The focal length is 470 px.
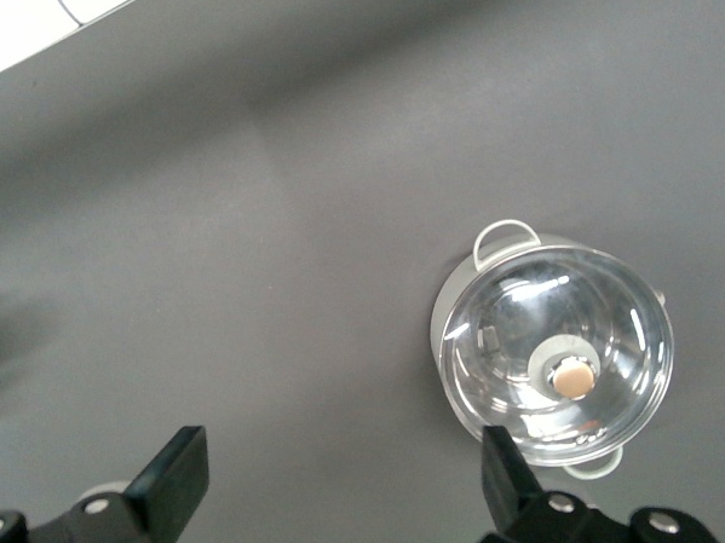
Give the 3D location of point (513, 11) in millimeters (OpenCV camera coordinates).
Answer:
(184, -316, 566)

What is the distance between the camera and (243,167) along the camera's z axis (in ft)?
2.022

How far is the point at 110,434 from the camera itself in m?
0.685

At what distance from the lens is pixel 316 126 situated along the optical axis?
603mm

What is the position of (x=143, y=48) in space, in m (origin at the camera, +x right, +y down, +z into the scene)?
(-0.283, -0.288, 0.606)

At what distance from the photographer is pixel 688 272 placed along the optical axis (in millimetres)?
591

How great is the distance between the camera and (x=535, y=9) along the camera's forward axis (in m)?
0.564

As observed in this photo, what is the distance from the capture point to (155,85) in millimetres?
611

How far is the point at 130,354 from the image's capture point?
2.182 feet

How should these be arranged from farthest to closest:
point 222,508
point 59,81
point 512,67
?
point 222,508, point 59,81, point 512,67

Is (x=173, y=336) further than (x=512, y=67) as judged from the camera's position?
Yes

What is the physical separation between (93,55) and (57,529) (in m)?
0.671

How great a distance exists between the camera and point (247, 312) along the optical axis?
0.643m

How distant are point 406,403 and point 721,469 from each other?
0.438 meters

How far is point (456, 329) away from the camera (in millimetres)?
520

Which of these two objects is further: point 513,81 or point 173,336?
point 173,336

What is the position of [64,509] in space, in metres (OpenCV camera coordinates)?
(-0.456, 0.365, 0.709)

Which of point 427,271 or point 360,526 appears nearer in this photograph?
point 427,271

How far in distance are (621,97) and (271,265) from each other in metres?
0.489

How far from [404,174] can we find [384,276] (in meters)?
0.134

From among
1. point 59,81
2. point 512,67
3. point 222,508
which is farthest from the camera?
point 222,508

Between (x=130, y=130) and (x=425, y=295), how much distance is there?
17.67 inches
